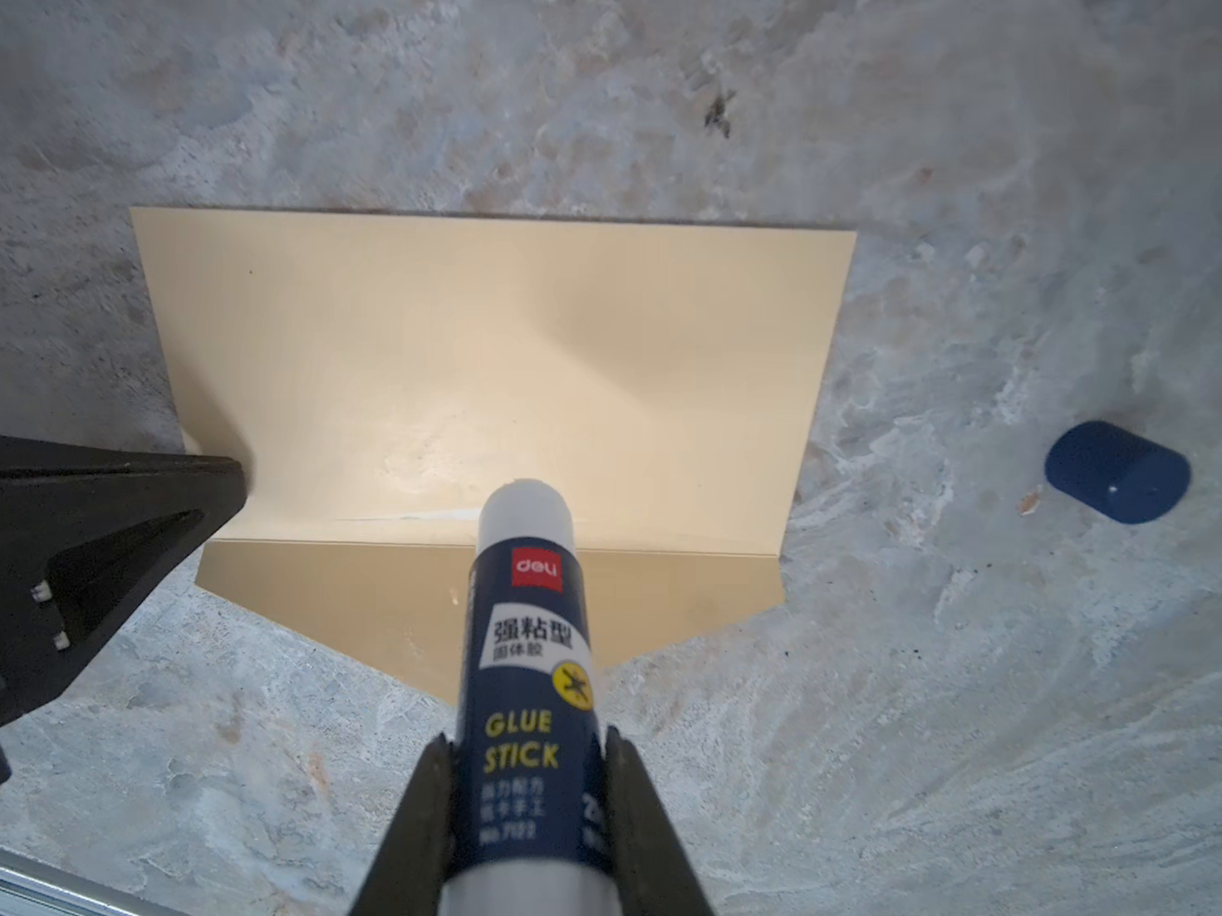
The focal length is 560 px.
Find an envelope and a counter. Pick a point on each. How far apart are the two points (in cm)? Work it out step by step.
Envelope: pixel (498, 352), depth ≈ 18.6 cm
Counter: pixel (974, 136), depth ≈ 16.2 cm
Difference in the image plane ≈ 15.0 cm
Depth difference = 18.6 - 16.2 = 2.4 cm
Distance = √(difference in the image plane² + depth difference²) = √(15.0² + 2.4²) = 15.2 cm
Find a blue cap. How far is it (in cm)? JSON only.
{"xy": [1116, 472], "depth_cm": 18.0}
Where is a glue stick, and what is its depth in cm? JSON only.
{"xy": [530, 653], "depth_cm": 9.6}
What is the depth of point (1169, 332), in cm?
18.3
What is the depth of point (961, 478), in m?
0.204
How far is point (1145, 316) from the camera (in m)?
0.181
